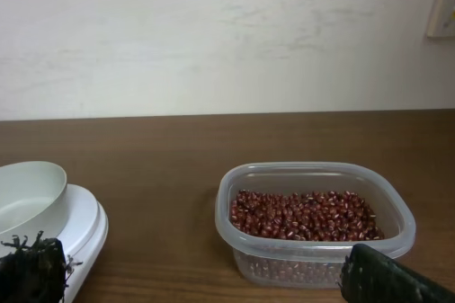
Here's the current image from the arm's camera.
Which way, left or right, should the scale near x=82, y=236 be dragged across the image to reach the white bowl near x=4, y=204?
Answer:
left
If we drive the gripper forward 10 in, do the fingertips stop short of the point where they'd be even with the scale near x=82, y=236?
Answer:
no
